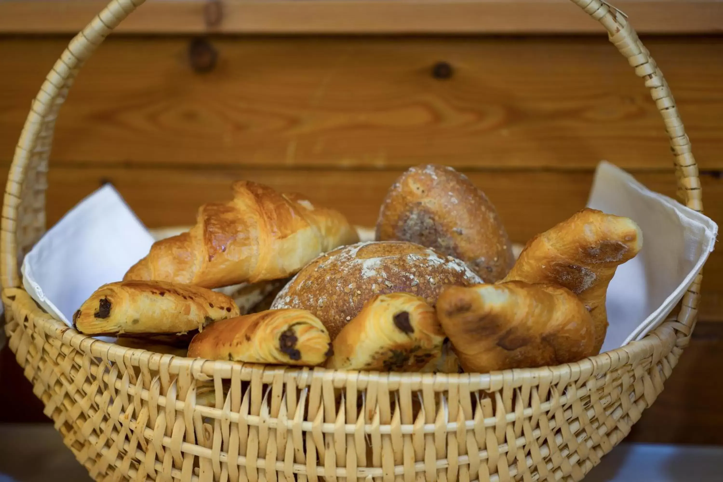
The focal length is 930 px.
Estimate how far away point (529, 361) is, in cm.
45.7
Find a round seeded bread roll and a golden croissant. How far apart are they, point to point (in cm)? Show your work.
Round seeded bread roll: pixel (369, 279), depth ≈ 50.3 cm
Golden croissant: pixel (247, 239), depth ≈ 53.8 cm
Offset across the image ≈ 7.3 cm
Depth offset = 53.8 - 50.3 = 3.5 cm
Total distance = √(offset across the image² + depth offset²) = √(7.3² + 3.5²) = 8.1 cm
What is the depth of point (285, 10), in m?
0.69
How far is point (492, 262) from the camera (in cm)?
56.9
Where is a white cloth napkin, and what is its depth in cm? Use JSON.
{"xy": [614, 192], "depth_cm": 60.9}
